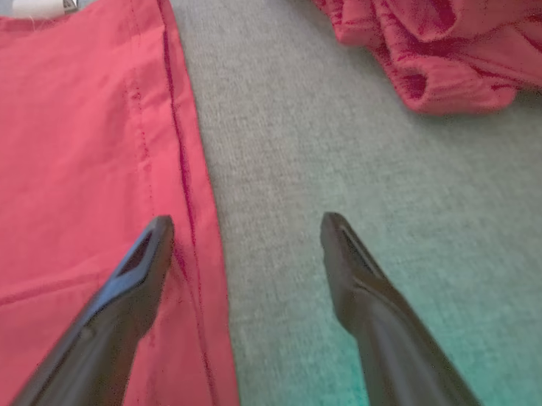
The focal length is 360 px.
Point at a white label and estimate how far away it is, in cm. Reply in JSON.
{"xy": [45, 1], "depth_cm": 18.3}
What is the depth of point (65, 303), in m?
0.104
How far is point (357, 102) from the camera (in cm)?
13.9
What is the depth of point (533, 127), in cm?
12.7
